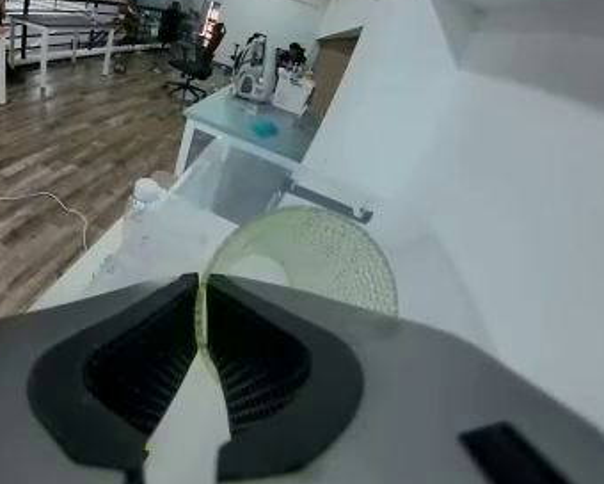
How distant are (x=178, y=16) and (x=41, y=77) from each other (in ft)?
9.12

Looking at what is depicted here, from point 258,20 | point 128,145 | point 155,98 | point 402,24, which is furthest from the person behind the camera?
point 258,20

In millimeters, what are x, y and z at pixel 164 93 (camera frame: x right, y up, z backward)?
(-1634, 1786, -2628)

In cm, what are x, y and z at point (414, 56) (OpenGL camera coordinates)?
(28.8, 38.4, -53.1)

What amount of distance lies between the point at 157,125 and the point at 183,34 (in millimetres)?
2677

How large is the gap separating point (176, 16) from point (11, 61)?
293.3 cm

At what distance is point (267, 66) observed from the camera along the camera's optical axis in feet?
4.46

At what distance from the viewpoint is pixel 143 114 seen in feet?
7.05

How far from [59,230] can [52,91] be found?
5.773ft

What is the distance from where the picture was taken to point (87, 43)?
2.12m

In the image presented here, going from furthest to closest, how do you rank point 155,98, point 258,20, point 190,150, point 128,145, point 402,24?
point 258,20
point 155,98
point 128,145
point 190,150
point 402,24

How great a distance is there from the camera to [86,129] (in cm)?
160.2

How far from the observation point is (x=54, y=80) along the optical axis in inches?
63.35

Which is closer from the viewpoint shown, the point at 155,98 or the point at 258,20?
the point at 155,98

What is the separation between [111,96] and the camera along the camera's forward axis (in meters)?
2.02

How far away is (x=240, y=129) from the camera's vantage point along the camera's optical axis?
1212 millimetres

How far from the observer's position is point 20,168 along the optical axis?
1.07m

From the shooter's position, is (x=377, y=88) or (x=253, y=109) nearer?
(x=377, y=88)

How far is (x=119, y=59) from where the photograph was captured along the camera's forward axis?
100.06 inches

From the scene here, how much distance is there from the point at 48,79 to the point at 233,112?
7.952 ft

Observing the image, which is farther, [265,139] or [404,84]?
[265,139]

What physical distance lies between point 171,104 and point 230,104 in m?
1.82

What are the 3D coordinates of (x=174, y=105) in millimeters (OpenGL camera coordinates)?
(-1424, 1543, -2577)
